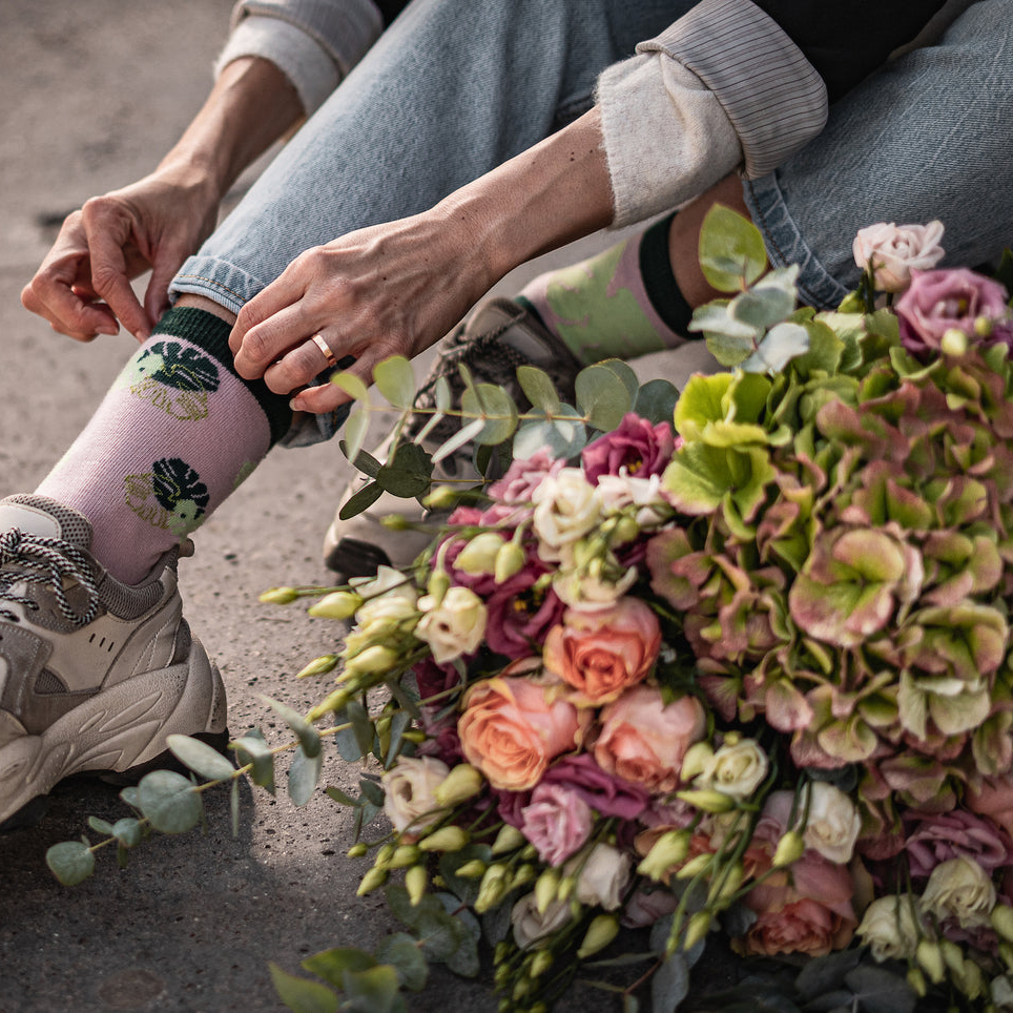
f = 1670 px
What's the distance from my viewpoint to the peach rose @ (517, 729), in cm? 83.1cm.
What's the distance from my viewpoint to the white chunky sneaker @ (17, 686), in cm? 94.4cm.
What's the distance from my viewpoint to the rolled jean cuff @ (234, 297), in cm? 100.9cm.
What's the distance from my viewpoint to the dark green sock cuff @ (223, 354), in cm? 101.0cm.
